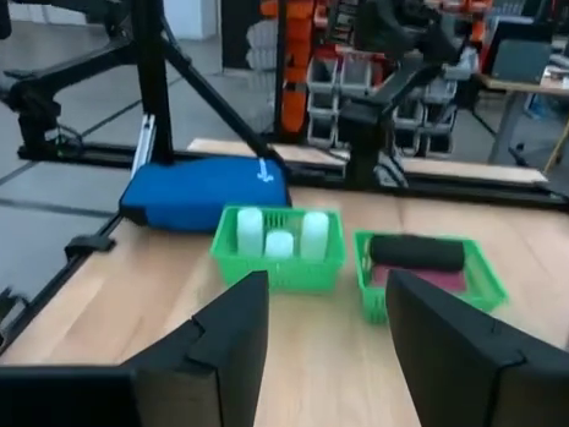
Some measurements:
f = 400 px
How much reach is still needed along the approach axis to get level with the small white bottle at (279, 241)? 32.1 cm
The small white bottle at (279, 241), relative to the gripper: left side or right side? left
